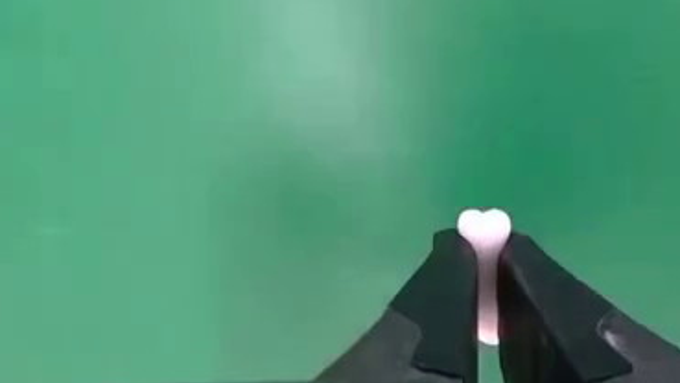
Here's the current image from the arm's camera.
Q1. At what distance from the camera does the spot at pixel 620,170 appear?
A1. Roughly 10.9 cm from the viewpoint.

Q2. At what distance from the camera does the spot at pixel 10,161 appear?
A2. Roughly 13.1 cm from the viewpoint.

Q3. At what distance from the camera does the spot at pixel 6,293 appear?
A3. Roughly 13.5 cm from the viewpoint.

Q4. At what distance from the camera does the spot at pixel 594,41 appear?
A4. Roughly 10.8 cm from the viewpoint.

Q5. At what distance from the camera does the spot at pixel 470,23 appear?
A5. Roughly 11.1 cm from the viewpoint.

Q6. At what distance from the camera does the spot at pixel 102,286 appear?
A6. Roughly 13.1 cm from the viewpoint.

